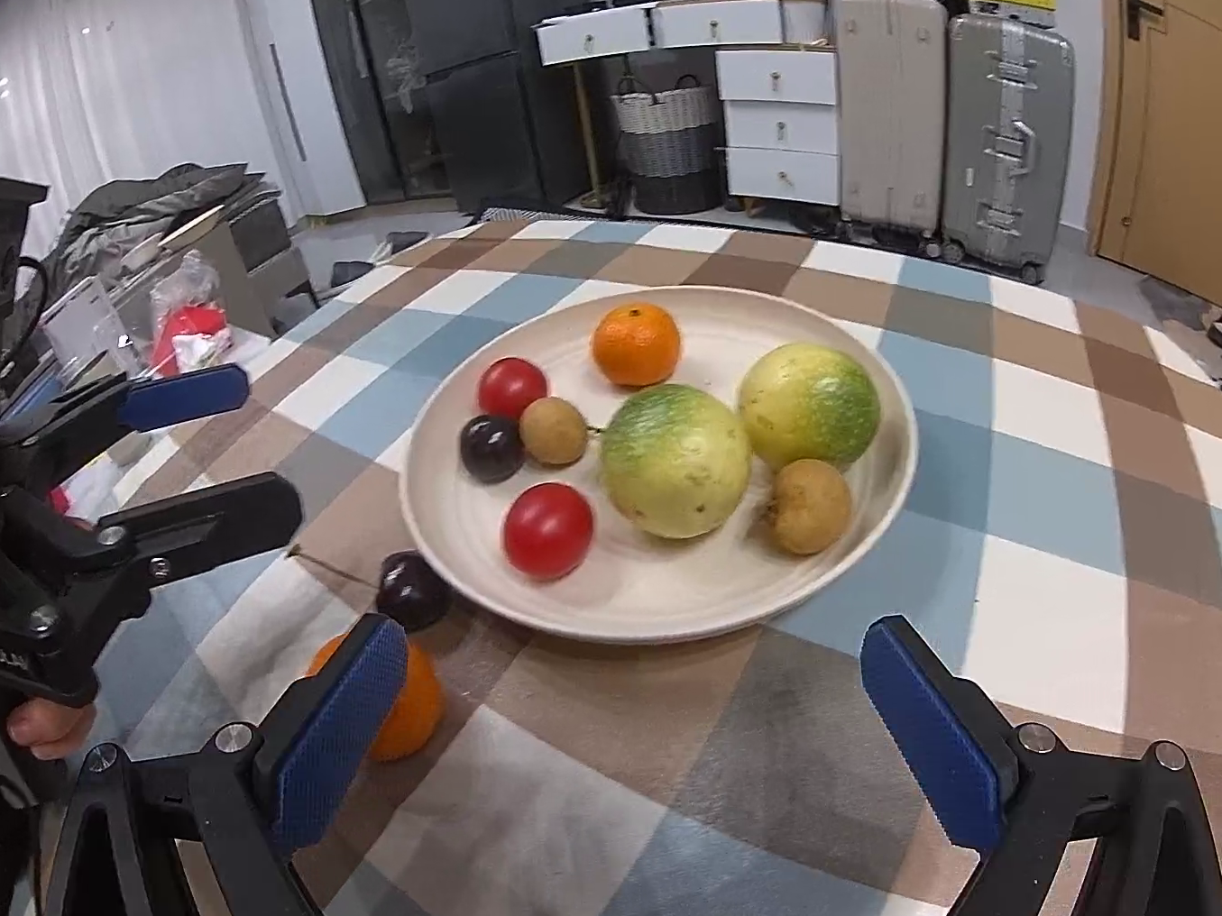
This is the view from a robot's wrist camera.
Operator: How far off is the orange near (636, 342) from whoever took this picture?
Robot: 25.3 cm
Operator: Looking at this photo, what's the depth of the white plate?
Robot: 19.2 cm
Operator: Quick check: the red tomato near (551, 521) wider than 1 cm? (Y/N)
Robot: Y
